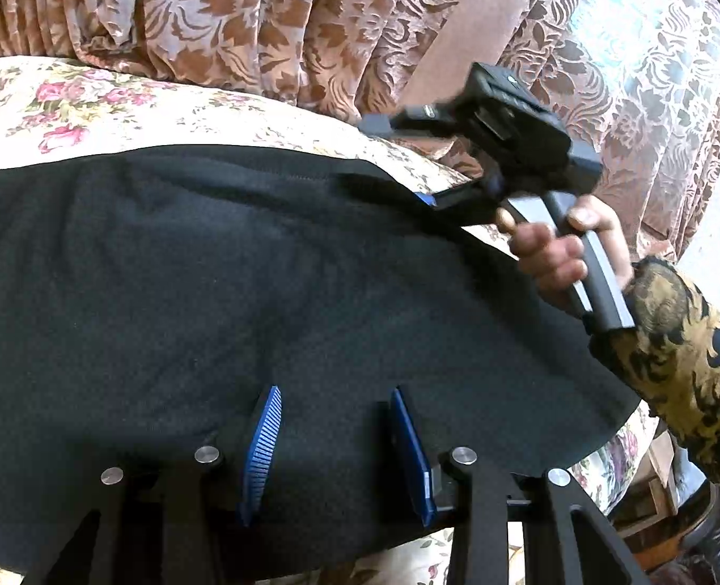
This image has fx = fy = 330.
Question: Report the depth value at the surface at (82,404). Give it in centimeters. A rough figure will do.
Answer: About 8cm.

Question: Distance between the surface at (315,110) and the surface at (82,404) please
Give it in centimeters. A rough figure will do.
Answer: They're about 51cm apart.

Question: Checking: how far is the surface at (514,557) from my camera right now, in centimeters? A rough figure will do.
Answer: 11cm or so.

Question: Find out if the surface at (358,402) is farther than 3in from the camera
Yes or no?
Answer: yes

